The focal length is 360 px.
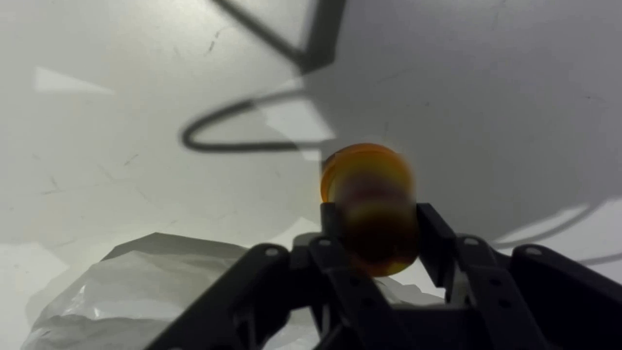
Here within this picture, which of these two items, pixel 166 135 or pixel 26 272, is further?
pixel 26 272

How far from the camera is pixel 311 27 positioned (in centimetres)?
16.4

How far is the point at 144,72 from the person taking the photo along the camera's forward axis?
0.175 metres

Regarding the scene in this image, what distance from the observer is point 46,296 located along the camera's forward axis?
26.2cm

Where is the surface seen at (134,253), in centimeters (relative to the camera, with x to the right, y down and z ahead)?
(-10.6, 4.5, 21.3)

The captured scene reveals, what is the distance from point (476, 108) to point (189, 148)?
0.508ft

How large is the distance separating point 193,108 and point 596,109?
8.20 inches

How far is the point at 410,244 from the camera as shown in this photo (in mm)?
155

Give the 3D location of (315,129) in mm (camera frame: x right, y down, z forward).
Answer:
(1, -26, 191)

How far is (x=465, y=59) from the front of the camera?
0.171 m

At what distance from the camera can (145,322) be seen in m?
0.199

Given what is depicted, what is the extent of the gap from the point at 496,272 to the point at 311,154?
0.118 m

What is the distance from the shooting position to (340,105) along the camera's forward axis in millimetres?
184

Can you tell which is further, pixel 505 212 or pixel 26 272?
pixel 26 272

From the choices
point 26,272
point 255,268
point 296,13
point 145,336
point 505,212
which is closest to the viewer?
point 255,268

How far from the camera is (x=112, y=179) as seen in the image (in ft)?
0.683

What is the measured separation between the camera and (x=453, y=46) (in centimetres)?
16.8

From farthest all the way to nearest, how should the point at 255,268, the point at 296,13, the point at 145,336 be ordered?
the point at 145,336
the point at 296,13
the point at 255,268

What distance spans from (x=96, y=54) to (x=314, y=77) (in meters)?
0.105

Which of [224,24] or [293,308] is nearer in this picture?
[293,308]

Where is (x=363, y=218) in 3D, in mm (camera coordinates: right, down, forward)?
(22, 18, 152)

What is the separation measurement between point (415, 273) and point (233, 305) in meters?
0.180

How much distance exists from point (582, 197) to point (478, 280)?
16.4 cm
